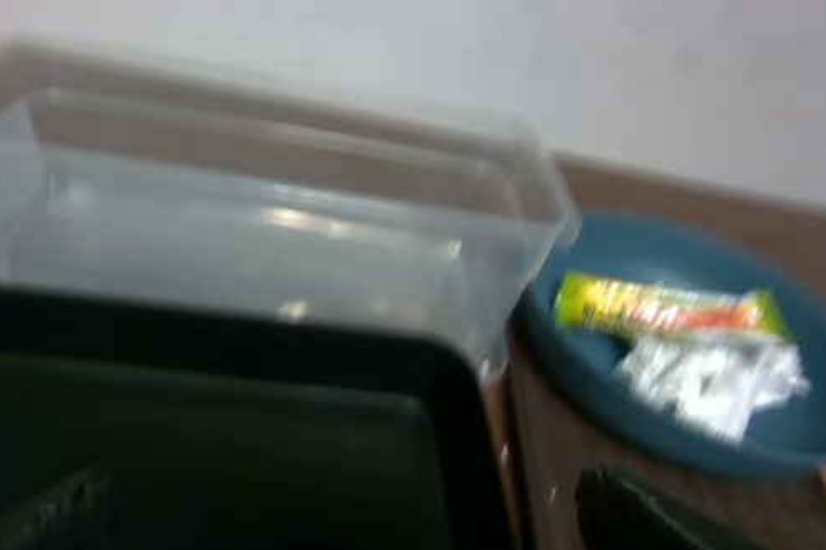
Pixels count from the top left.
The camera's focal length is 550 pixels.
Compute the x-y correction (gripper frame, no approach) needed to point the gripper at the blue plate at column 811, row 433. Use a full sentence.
The alignment correction needed for the blue plate at column 811, row 433 in the tool frame is 250 millimetres to the right and 118 millimetres down.

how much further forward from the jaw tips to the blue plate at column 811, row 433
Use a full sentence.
The blue plate at column 811, row 433 lies ahead of the gripper tips, along the gripper axis, by 157 millimetres.

